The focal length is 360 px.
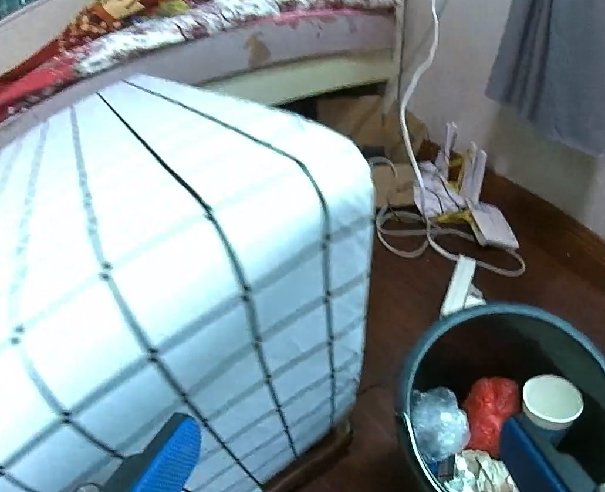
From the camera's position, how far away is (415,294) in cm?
66.5

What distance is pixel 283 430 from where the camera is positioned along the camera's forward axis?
0.247 metres

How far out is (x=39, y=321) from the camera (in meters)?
0.112

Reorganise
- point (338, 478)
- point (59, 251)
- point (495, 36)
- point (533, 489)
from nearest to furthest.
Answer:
1. point (533, 489)
2. point (59, 251)
3. point (338, 478)
4. point (495, 36)

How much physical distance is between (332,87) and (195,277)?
86.2 centimetres

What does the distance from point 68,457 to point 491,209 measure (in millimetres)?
913

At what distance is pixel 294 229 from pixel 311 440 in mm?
238

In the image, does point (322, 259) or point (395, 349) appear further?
point (395, 349)

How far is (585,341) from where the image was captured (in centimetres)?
28.1

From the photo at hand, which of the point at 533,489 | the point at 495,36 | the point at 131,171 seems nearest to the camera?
the point at 533,489

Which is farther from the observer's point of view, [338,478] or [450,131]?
[450,131]

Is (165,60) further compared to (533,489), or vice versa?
(165,60)

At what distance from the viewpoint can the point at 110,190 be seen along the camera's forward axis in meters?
0.178

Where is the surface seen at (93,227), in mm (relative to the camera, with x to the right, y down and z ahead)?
(-100, -13, 152)

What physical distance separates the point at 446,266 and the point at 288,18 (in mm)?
656

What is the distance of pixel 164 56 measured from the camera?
57.7cm

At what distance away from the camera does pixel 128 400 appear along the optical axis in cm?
12.8

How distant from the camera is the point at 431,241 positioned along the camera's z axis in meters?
0.768

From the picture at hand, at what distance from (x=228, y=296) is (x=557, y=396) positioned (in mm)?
357

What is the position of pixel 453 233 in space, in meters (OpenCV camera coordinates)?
(0.351, -0.039, 0.791)

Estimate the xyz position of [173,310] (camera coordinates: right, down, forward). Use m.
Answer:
(-0.050, 0.023, 0.131)

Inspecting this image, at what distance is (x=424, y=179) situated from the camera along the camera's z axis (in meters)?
0.918

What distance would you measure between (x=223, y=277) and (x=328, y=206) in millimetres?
56
